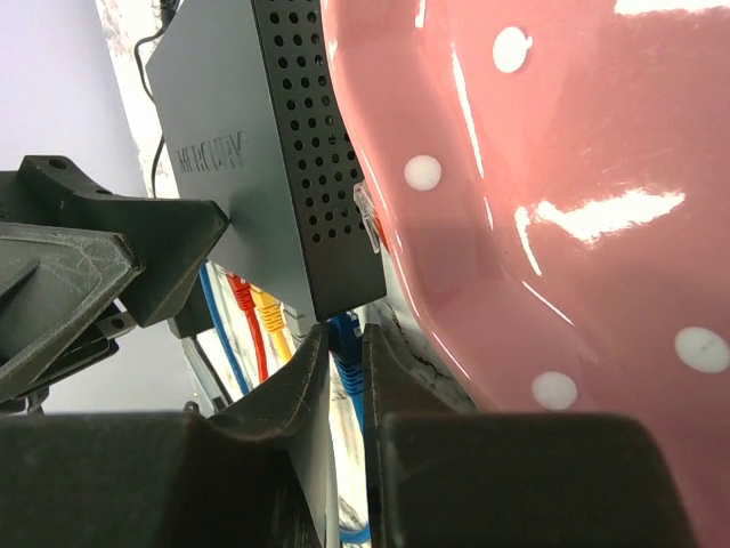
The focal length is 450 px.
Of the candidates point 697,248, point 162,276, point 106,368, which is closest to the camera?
point 697,248

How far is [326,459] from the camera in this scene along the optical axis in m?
0.09

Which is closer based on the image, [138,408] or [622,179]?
[622,179]

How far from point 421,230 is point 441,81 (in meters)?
0.03

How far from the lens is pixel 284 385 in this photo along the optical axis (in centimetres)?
9.4

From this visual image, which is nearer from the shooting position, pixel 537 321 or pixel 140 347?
pixel 537 321

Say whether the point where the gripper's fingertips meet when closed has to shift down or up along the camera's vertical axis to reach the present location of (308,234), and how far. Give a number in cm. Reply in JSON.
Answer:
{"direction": "up", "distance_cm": 3.1}

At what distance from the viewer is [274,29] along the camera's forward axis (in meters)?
0.11

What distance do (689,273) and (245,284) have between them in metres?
0.21

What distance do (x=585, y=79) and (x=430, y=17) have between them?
0.104ft

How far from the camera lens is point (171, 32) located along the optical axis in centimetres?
16.4

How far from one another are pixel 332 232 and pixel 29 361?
110 millimetres

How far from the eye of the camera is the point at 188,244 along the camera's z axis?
0.18 metres

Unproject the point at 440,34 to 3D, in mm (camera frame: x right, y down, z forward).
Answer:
(13, -42, 78)

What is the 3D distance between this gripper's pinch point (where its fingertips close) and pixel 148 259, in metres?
0.10

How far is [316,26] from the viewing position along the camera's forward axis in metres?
0.11

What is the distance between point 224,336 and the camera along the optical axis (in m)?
0.37

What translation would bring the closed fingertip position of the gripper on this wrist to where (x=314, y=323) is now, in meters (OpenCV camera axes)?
(-0.010, -0.006, -0.017)

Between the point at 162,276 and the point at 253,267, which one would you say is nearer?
the point at 253,267

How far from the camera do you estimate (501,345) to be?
0.08 metres

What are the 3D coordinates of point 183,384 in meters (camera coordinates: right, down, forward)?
(-0.305, 0.177, 0.733)

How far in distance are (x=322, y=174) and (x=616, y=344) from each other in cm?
8.2

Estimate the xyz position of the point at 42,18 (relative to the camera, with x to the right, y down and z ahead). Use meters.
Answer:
(-0.349, -0.276, 0.476)

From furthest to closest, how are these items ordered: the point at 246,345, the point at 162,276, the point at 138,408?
1. the point at 138,408
2. the point at 246,345
3. the point at 162,276

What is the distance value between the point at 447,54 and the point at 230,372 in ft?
1.27

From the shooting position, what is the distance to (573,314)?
0.07 m

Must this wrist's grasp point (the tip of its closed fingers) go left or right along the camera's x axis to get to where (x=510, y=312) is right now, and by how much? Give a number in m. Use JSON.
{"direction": "right", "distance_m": 0.031}
